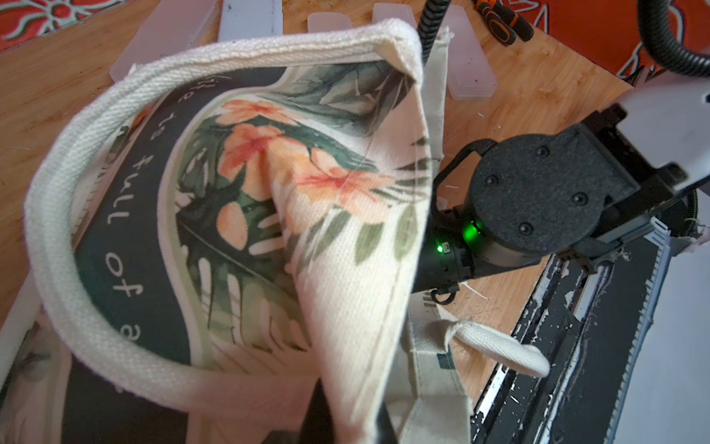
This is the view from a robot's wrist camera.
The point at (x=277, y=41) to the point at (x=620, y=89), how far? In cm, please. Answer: 69.1 centimeters.
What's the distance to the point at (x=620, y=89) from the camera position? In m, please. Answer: 0.558 meters.
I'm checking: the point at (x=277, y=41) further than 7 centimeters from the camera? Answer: Yes.
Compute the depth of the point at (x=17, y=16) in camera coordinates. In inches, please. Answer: 15.0 inches.
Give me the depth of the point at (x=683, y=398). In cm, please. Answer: 33.6 centimeters.
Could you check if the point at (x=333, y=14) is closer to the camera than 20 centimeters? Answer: No.
